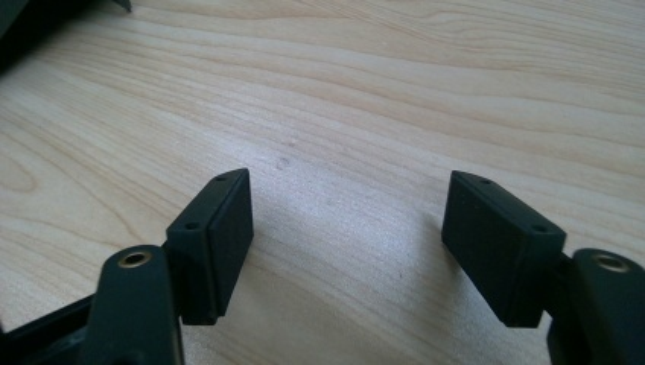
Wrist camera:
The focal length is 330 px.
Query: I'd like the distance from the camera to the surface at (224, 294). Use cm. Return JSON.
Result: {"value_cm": 7.1}
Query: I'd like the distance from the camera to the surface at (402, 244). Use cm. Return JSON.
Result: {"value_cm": 10.7}
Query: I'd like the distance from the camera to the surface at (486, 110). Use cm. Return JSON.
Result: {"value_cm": 13.4}
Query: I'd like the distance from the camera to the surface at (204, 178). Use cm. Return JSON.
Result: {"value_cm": 11.9}
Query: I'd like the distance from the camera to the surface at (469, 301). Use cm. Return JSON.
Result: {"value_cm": 9.9}
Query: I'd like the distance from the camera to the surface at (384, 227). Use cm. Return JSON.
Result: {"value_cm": 11.0}
